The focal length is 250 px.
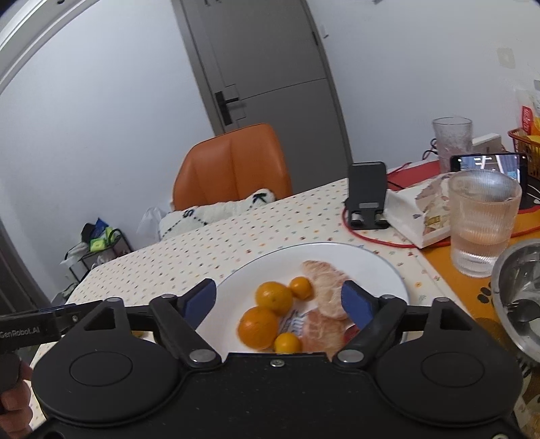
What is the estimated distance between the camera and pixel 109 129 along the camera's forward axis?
1.438 m

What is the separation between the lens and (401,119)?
0.958m

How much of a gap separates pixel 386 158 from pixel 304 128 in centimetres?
65.0

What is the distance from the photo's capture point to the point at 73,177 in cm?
151.2

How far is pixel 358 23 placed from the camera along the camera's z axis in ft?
2.894

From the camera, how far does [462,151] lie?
0.317 metres

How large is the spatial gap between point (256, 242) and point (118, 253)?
172.4cm

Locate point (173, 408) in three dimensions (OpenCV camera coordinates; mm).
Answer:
(-21, 37, 37)

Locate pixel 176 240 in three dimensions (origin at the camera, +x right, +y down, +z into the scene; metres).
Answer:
(-0.227, 0.041, 0.535)

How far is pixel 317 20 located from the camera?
4.135 feet

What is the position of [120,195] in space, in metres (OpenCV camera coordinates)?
(-1.196, -0.211, 1.650)

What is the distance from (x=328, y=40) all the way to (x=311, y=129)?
0.645 meters

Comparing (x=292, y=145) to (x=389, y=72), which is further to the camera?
(x=292, y=145)

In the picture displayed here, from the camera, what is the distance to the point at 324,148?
1.726 meters

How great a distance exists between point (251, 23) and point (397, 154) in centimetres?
126.8

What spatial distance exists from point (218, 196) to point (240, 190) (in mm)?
89

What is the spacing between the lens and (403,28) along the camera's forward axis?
634mm

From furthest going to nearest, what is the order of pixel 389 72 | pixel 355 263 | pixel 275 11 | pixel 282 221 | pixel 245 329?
pixel 275 11 → pixel 389 72 → pixel 282 221 → pixel 355 263 → pixel 245 329

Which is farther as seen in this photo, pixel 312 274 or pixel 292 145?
pixel 292 145

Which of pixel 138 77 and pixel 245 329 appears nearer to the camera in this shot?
pixel 245 329

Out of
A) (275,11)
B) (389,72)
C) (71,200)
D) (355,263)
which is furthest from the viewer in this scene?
(71,200)

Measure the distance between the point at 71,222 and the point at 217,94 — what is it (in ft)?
5.393

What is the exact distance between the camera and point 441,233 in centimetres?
26.0
